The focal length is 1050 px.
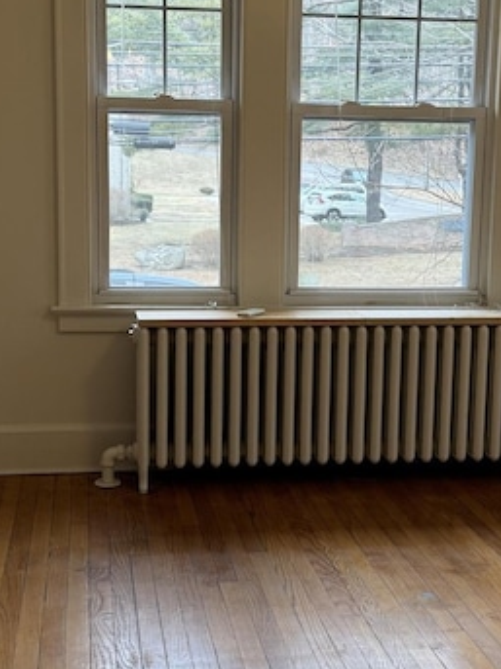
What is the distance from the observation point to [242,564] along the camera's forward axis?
133 inches

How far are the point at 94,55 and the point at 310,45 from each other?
0.87m

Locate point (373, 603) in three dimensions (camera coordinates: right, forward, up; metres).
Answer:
(0.36, 3.10, -0.79)

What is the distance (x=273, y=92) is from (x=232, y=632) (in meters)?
2.20

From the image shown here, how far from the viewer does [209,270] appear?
14.2 feet

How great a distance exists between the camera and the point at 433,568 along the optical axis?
3373 millimetres

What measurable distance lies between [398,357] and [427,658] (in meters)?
1.58

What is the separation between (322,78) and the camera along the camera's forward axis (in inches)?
168

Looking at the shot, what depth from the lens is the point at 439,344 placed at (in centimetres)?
418

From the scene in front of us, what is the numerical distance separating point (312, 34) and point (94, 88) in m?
0.91

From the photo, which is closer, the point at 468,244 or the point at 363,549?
the point at 363,549

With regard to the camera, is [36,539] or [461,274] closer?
[36,539]

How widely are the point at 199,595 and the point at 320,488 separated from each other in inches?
44.6

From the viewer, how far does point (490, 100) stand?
171 inches

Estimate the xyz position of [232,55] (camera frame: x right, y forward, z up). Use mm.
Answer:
(-69, 4186, 1116)

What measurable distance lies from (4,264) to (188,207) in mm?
763

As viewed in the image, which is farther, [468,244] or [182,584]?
[468,244]

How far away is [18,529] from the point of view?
3646 millimetres

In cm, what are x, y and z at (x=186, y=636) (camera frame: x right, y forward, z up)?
(-17, 287, -82)

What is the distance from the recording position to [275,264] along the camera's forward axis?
429cm

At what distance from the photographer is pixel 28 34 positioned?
4007 millimetres
